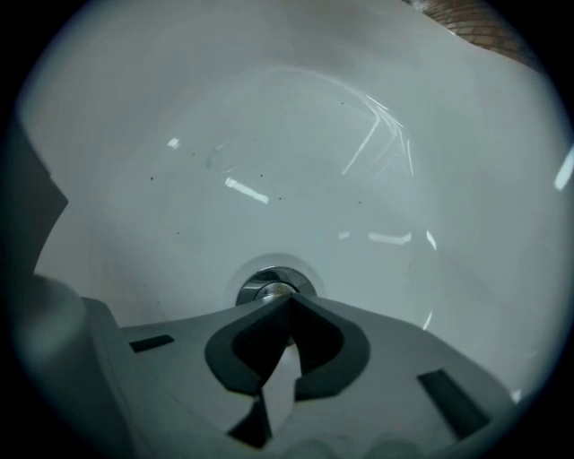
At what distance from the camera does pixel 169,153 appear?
174 mm
